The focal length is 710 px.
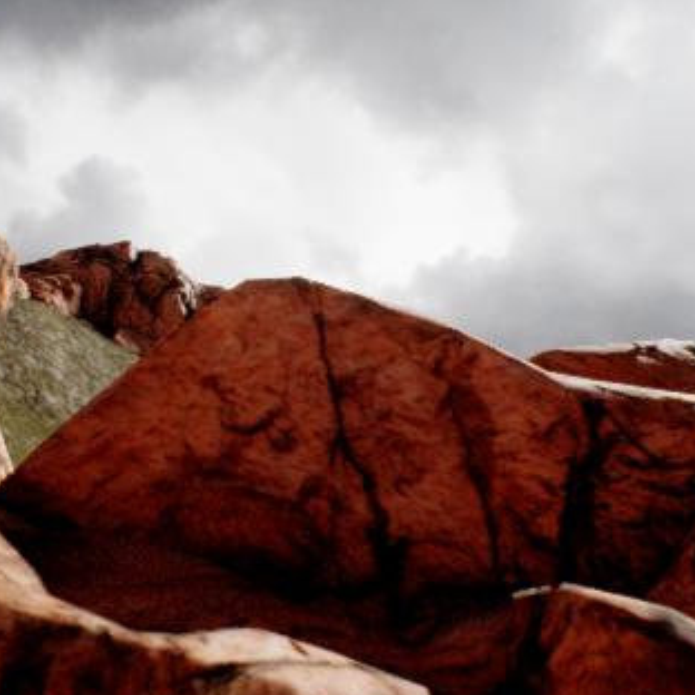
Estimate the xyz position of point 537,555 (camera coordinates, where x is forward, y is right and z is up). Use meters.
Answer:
(19.24, 4.43, -4.94)

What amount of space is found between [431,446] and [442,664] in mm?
8565

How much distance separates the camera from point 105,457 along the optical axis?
20008mm

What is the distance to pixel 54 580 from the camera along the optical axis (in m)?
12.4

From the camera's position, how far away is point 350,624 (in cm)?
1459

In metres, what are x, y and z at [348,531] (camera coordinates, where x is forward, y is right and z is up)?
(20.40, -0.12, -4.89)

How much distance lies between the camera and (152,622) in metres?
11.7

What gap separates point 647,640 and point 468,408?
33.7 feet

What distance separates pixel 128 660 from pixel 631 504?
12.9 m

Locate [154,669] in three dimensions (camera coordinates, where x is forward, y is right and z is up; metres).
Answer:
(10.31, -2.76, -4.49)

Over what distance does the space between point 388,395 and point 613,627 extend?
11512 millimetres

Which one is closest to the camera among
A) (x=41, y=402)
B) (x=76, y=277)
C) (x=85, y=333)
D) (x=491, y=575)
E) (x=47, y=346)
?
(x=491, y=575)

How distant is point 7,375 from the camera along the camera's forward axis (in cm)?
4292

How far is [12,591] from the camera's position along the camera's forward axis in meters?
11.3

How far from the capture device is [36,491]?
19120 mm

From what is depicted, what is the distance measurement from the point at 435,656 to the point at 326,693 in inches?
153

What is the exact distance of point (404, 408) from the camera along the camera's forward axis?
72.6 feet

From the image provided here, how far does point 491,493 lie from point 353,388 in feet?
16.2

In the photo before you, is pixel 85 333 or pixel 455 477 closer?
pixel 455 477

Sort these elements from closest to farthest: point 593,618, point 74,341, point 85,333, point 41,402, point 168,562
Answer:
point 593,618
point 168,562
point 41,402
point 74,341
point 85,333

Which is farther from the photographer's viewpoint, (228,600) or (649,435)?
(649,435)

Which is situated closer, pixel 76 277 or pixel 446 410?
pixel 446 410

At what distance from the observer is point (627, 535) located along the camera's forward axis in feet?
61.4
